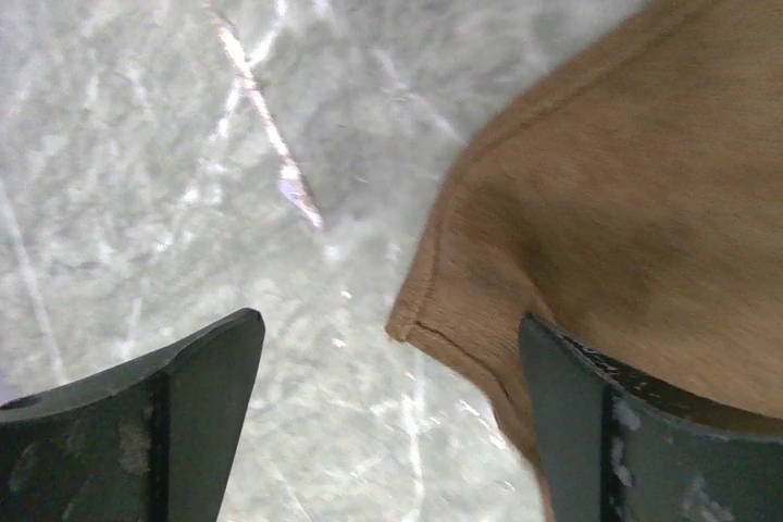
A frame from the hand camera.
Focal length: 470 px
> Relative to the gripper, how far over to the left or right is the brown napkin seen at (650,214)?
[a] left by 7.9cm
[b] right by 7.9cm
b
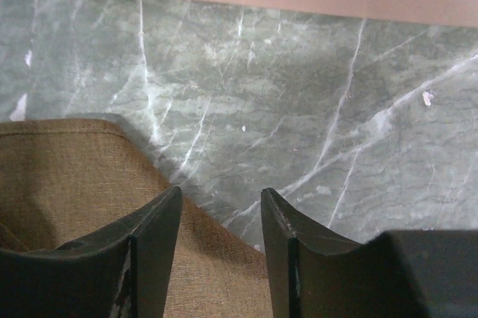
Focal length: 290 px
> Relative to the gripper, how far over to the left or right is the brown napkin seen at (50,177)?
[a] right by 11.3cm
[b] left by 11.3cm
b
